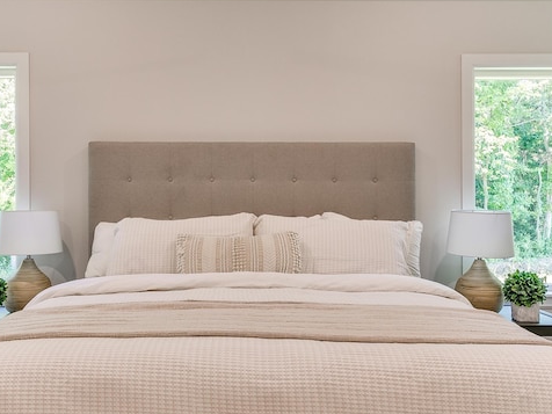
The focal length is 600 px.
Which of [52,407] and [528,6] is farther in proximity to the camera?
[528,6]

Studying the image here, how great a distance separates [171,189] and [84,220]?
1.90 ft

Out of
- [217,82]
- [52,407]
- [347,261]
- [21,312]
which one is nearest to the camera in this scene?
[52,407]

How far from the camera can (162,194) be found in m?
3.50

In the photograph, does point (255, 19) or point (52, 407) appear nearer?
point (52, 407)

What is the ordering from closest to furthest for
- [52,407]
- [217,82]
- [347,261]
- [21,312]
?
[52,407], [21,312], [347,261], [217,82]

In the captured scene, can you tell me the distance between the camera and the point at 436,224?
3.70 metres

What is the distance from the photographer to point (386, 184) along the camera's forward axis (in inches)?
141

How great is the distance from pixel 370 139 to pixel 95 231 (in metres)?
1.71

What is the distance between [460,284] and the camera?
334cm

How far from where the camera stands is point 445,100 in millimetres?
3692

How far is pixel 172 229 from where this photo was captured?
10.3ft

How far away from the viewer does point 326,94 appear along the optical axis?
144 inches

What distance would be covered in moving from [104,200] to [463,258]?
7.11ft

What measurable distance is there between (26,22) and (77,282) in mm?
1738

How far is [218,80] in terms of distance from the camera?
142 inches

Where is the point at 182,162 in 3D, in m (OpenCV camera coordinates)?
(-0.55, -0.26, 3.51)

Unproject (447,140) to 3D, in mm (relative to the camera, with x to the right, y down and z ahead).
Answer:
(1035, -401, 3698)

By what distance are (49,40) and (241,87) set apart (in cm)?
119

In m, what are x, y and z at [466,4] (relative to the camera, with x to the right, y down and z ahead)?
(1.16, -1.23, 3.71)

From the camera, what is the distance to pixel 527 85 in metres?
3.85

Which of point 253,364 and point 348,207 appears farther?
point 348,207

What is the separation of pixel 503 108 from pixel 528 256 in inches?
37.2
